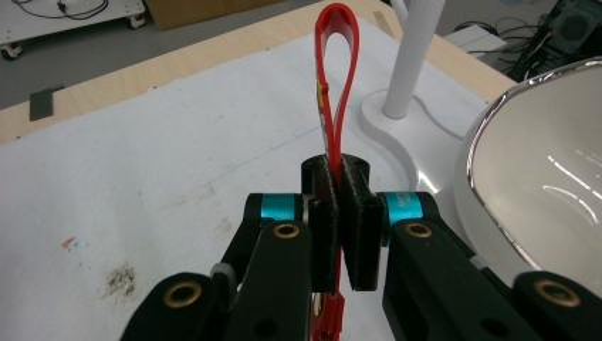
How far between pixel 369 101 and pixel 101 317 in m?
0.25

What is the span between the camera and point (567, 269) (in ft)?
0.60

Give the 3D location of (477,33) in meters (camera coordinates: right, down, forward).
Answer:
(0.701, -0.541, 1.213)

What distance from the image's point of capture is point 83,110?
1.042ft

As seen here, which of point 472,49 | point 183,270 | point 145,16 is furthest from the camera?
point 145,16

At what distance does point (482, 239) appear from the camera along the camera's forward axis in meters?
0.16

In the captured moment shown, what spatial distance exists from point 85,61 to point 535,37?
6.097 feet

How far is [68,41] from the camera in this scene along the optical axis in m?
1.48

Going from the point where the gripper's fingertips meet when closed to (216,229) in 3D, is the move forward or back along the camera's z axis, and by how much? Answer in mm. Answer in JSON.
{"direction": "forward", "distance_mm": 106}

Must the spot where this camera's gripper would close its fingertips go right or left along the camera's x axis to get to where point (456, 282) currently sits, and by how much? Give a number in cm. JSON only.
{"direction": "right", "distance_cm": 1.9}

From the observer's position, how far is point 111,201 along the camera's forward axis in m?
0.23

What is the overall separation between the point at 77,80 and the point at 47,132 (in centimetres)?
131.1

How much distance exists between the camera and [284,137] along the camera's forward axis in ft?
0.88

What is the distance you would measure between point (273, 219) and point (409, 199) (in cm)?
3.7

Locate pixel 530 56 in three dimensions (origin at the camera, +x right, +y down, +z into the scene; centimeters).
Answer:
(86.2, -42.8, 115.0)

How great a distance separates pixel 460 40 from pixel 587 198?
1204mm

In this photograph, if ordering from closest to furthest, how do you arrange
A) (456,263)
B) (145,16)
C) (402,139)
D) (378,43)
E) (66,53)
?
(456,263), (402,139), (378,43), (66,53), (145,16)

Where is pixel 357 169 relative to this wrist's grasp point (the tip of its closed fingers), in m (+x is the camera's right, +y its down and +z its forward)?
(0.009, -0.007, -0.017)

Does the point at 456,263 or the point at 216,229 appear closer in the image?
the point at 456,263

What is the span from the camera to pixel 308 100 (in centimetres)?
29.7

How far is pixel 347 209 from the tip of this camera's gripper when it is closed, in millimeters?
25

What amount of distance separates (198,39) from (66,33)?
674 millimetres

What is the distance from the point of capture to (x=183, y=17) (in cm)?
153.8

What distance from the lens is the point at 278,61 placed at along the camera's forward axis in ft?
1.10

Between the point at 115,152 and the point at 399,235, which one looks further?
the point at 115,152

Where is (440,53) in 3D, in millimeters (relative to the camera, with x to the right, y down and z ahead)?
(167, -139, 366)
